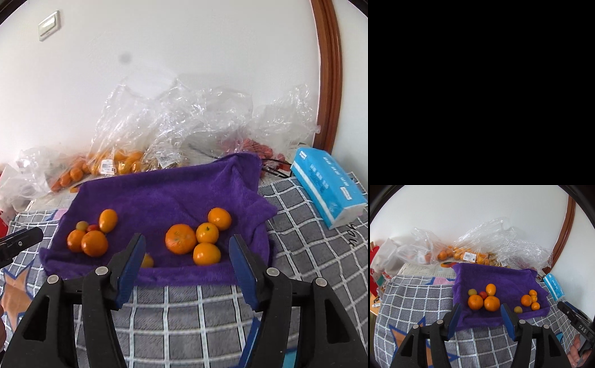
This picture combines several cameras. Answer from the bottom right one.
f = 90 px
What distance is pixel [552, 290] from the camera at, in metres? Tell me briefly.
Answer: The distance from the camera to pixel [552, 290] is 0.348 metres.
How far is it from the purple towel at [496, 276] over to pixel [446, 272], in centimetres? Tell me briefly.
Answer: Going straight from the purple towel at [496, 276] to pixel [446, 272] covers 19.6 centimetres.
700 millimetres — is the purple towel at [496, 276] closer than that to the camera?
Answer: Yes.
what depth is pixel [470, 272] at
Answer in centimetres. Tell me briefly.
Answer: Relative to the camera, pixel [470, 272] sits at a depth of 29.8 centimetres.
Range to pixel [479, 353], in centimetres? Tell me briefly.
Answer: From the viewpoint of this photo, pixel [479, 353] is 14.8 centimetres away.
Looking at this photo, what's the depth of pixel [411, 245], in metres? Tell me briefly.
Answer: In camera coordinates, pixel [411, 245] has a depth of 0.181 metres.
